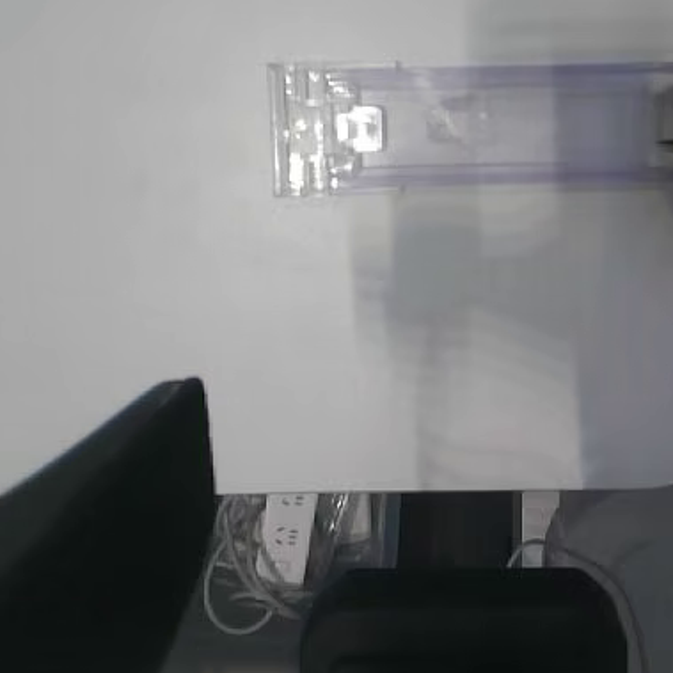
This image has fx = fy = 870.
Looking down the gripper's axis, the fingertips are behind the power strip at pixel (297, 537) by 12 centimeters.
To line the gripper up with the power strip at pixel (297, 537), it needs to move 5 centimeters left.
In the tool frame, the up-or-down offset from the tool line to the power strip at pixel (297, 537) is 12 centimeters down.
